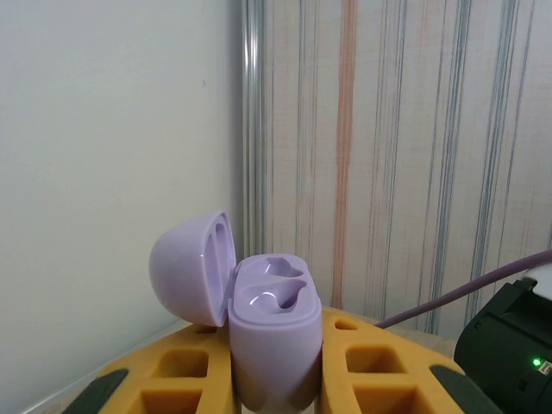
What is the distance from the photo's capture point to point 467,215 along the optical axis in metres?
0.679

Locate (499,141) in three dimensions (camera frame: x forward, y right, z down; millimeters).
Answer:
(634, 433, -120)

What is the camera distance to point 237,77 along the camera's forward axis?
3.047ft

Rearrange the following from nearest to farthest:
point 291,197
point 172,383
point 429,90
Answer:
point 172,383
point 429,90
point 291,197

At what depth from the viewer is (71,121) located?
22.32 inches

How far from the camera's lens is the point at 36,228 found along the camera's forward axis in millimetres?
543

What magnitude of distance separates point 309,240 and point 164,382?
82.6 centimetres

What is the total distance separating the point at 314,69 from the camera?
31.53 inches

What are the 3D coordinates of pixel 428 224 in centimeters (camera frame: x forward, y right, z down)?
(72.0, 33.5, 4.3)

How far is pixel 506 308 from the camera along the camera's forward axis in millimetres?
207

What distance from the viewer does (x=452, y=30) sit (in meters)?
0.648

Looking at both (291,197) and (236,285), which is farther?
(291,197)

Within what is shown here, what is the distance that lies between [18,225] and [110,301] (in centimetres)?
23.5

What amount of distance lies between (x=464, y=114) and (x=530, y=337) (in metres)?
0.582

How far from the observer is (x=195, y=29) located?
2.548ft

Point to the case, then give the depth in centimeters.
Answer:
[272, 336], 6.4 centimeters

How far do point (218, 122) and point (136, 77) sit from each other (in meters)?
0.258

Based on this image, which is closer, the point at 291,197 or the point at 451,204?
the point at 451,204
